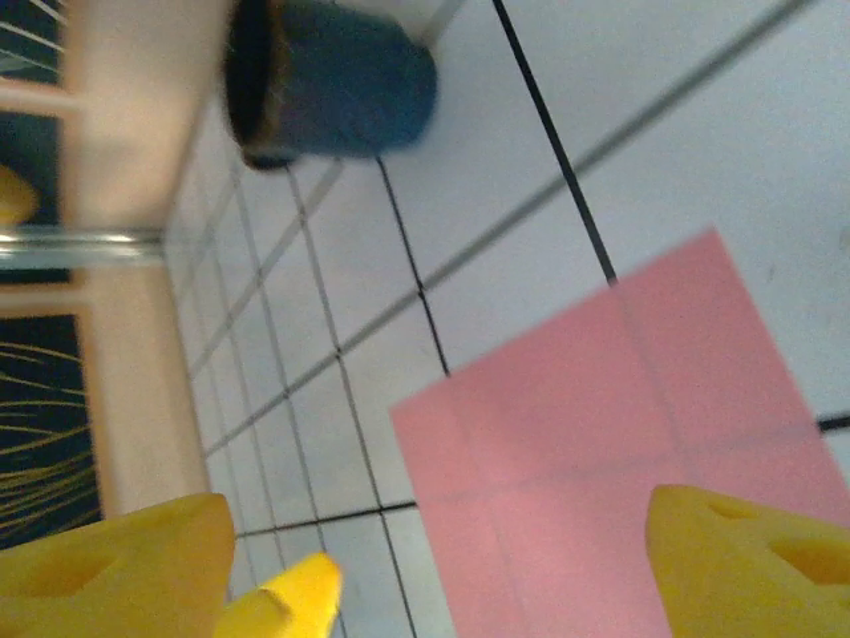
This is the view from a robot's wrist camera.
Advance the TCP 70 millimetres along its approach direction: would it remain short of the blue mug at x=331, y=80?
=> Yes.
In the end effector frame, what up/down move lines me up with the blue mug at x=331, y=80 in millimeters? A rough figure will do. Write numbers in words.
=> Sixty-seven millimetres up.
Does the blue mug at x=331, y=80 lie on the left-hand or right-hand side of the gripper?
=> Left.
